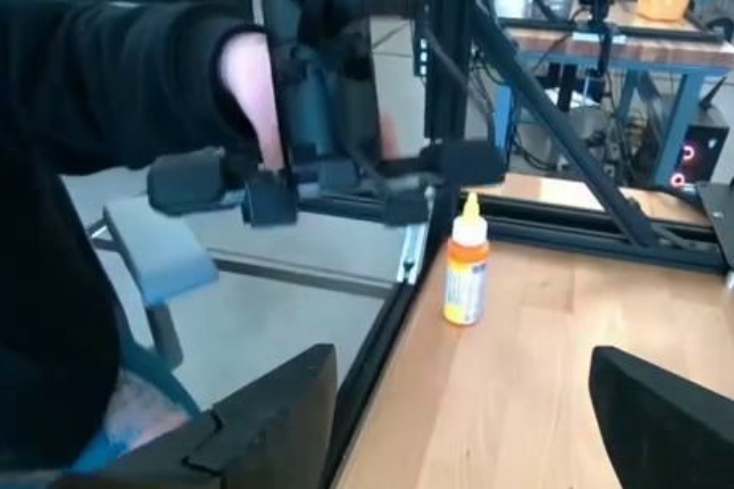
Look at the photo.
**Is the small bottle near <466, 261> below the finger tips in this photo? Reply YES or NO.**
NO

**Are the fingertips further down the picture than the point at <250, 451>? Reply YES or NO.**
NO

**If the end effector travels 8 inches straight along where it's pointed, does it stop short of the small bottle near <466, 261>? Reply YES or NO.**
YES

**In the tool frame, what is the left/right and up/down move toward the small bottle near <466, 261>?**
right 1.0 inches and down 3.1 inches

